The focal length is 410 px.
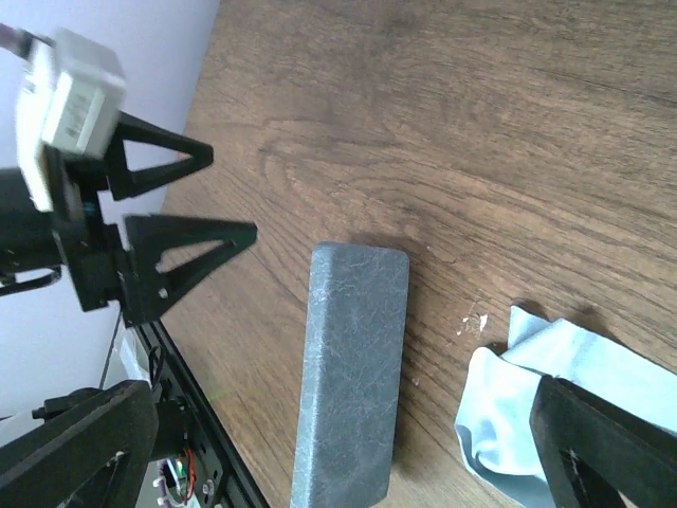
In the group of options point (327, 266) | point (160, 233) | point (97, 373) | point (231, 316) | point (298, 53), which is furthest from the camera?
point (97, 373)

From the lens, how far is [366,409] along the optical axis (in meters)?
0.246

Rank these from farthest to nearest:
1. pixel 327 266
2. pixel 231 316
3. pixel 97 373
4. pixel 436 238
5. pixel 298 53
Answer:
1. pixel 97 373
2. pixel 231 316
3. pixel 298 53
4. pixel 436 238
5. pixel 327 266

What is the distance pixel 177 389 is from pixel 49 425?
481mm

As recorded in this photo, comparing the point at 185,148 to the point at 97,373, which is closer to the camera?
the point at 185,148

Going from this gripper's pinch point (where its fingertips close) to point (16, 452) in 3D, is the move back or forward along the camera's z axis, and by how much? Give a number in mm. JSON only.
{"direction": "back", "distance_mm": 33}

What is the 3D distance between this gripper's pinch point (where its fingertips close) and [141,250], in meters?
0.146

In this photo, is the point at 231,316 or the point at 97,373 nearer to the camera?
the point at 231,316

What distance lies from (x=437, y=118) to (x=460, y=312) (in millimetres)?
132

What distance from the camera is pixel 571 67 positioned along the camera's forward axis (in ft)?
0.731

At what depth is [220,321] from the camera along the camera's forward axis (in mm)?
466

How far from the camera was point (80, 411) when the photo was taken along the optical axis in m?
0.075

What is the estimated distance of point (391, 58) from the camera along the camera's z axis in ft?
1.036

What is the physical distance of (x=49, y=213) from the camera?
208 millimetres

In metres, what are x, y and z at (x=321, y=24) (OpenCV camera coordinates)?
(-0.014, -0.213, 0.381)

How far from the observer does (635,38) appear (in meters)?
0.203

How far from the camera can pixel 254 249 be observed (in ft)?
1.406

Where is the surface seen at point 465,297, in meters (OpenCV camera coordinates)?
(0.081, 0.027, 0.257)

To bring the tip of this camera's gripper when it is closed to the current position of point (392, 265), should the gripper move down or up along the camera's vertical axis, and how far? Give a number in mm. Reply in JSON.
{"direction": "up", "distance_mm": 28}

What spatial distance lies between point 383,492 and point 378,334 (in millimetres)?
104

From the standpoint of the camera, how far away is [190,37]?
587 millimetres

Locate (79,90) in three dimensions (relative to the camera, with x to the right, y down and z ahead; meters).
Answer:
(-0.109, -0.069, 0.173)

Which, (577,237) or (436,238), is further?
(436,238)

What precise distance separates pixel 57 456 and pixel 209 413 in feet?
1.452

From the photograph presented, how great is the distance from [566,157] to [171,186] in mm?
521

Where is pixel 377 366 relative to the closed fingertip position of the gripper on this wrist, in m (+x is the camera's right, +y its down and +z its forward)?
(0.023, 0.034, 0.154)

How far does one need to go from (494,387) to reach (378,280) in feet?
0.288
